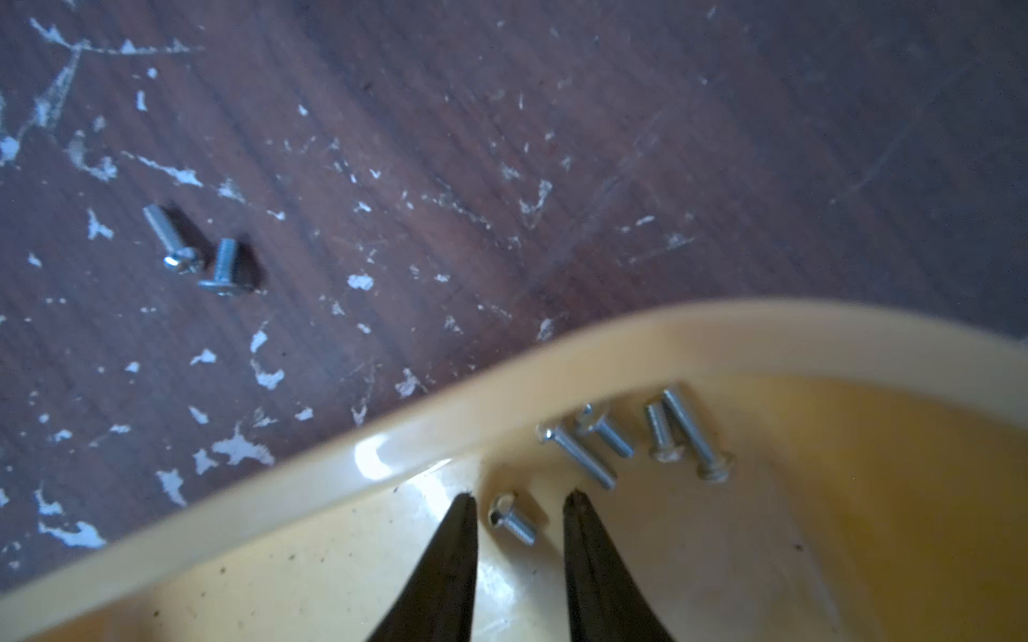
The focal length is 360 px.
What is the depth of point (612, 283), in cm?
9.4
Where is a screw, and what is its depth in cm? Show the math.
Pixel: (183, 259)
Opposite edges: (144, 214), (193, 272)
Size in the image = √((193 - 144)² + (272 - 214)²) = 76 px
Real size ≈ 2.3 cm
Distance from the camera = focal length · real size / size in the image = 360 · 2.3 / 76 = 10.9 cm
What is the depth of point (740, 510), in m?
0.092
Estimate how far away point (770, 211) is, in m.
0.088
